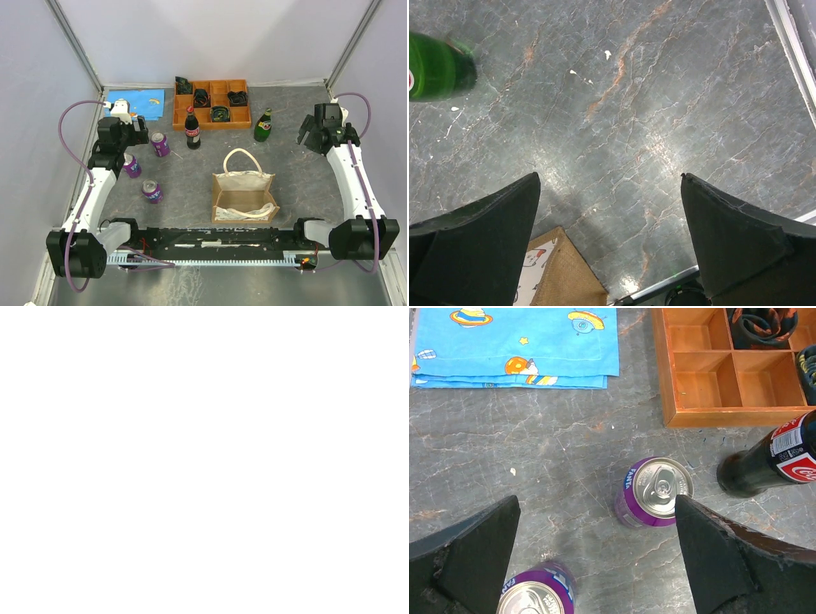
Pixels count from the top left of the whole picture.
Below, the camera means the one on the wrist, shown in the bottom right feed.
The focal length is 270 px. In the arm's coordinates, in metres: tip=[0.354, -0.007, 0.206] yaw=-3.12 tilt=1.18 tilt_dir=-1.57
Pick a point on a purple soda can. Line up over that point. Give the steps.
Purple soda can: at (654, 489)
Going straight down, the gripper lands at: (591, 528)
Offset right in the image ≈ 0.053 m
Offset up in the image ≈ 0.024 m
Image right, in the arm's axes = (cos(yaw), sin(yaw)) = (cos(-3.12), sin(-3.12)) = (-1.000, -0.022)
Image up, in the arm's axes = (-sin(yaw), cos(yaw)) = (0.022, -1.000)
Move = offset right · image right + offset up · image up = 0.053 · (-1.000, -0.022) + 0.024 · (0.022, -1.000) = (-0.052, -0.025) m
Goal = tip + move = (0.354, -0.007) + (-0.052, -0.025) = (0.302, -0.032) m
Distance to move = √((-0.052)² + (-0.025)²) = 0.058 m
Lined up to begin with (within 0.02 m)? 0.058 ≥ 0.02, so no
